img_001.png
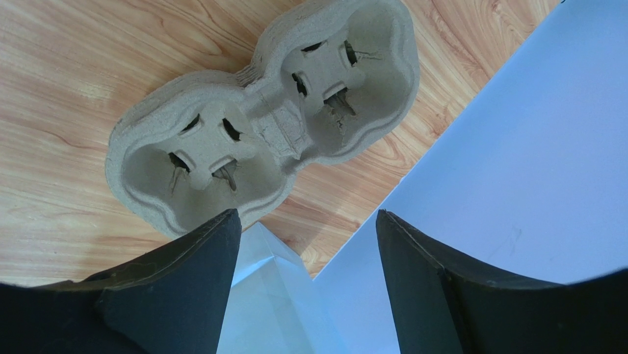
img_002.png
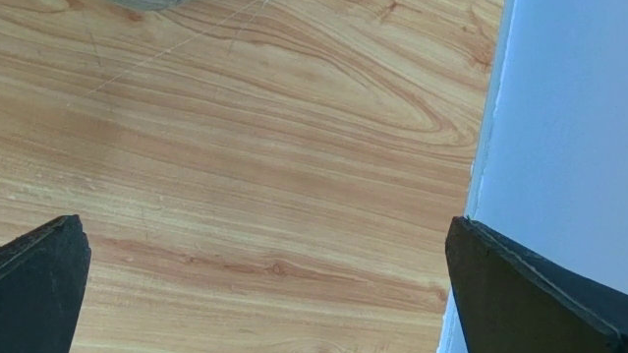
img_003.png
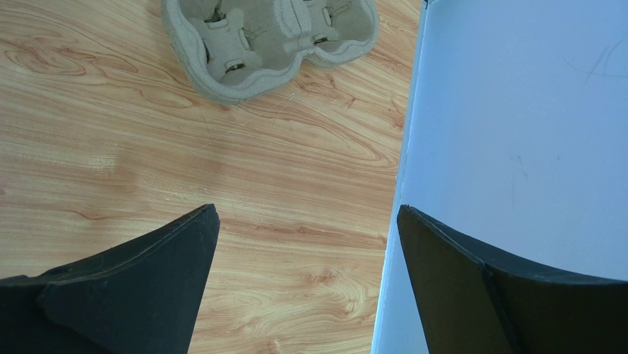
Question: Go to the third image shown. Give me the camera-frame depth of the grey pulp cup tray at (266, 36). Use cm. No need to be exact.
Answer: 29

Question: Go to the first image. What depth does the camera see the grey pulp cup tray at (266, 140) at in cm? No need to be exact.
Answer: 21

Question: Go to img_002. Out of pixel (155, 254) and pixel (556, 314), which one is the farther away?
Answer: pixel (155, 254)

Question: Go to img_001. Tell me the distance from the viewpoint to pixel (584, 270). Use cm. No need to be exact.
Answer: 33

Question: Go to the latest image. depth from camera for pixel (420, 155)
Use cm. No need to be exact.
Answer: 51

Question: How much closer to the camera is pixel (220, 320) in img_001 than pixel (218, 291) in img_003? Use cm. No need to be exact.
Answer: 20

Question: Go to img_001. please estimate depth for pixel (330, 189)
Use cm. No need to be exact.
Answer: 39

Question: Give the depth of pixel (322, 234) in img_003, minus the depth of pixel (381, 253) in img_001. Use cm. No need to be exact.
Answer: 25

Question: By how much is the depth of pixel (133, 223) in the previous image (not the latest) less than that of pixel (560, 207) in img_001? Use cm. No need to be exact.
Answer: 5

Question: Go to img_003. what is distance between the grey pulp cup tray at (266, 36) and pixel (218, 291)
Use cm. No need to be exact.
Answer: 25

